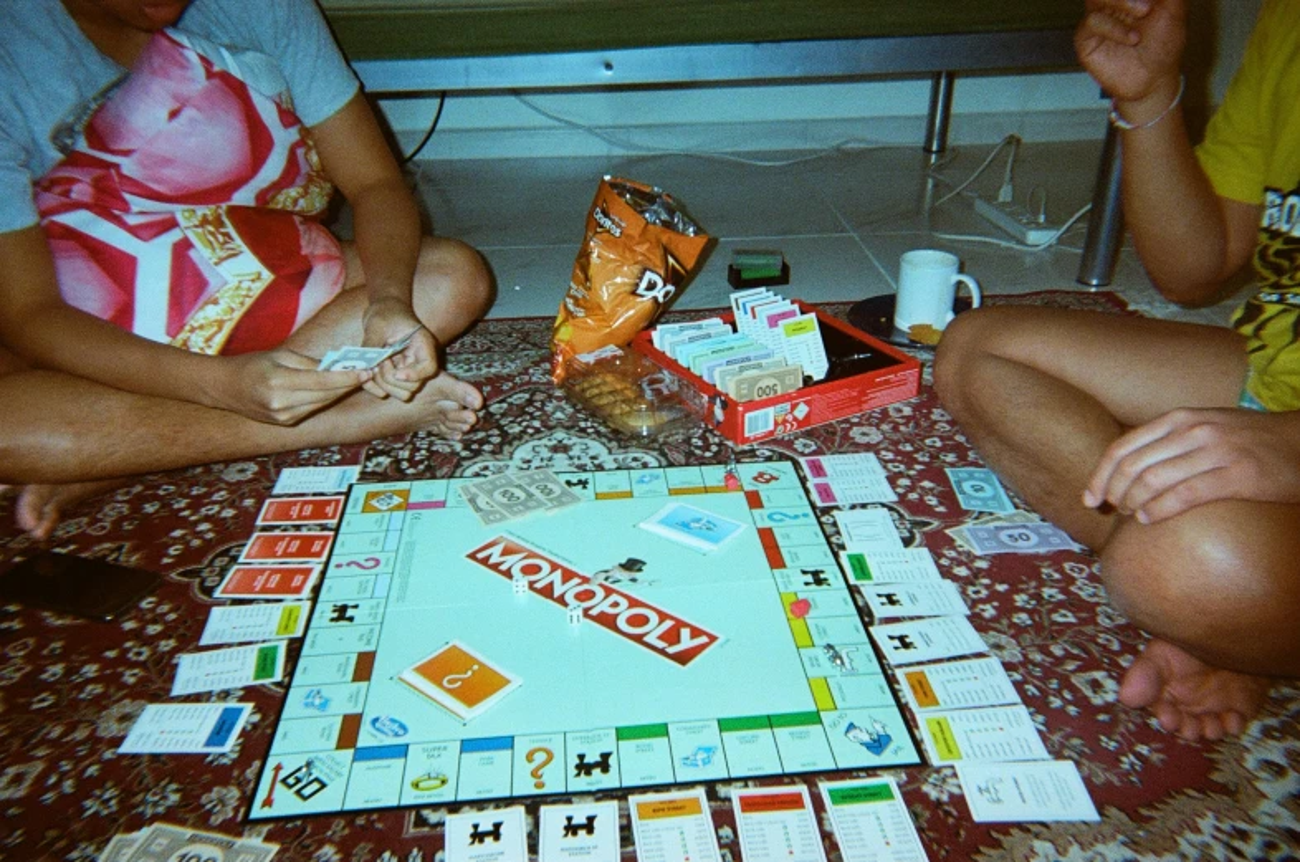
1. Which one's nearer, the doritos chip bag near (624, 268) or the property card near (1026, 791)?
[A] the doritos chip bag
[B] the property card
[B]
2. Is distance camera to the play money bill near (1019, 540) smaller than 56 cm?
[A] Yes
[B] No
[B]
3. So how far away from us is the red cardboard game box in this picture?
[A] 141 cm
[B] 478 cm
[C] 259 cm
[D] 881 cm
[A]
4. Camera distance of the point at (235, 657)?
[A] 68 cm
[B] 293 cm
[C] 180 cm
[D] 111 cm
[D]
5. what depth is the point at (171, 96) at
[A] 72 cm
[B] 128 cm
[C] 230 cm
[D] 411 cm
[B]
